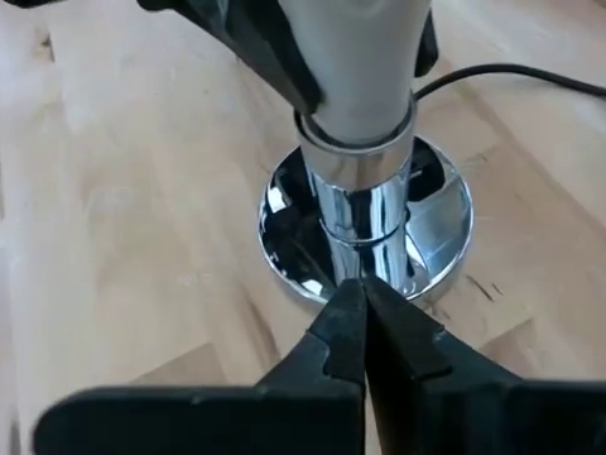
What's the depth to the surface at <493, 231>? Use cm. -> I'd estimate 18.4cm.
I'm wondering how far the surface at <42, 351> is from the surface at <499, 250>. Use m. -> Roughly 0.212m in a straight line.
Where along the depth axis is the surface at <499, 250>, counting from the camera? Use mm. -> The depth is 179mm.
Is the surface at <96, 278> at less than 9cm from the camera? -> Nope
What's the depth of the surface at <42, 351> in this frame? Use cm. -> I'd say 19.5cm.
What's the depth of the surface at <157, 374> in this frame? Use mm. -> I'd say 180mm.
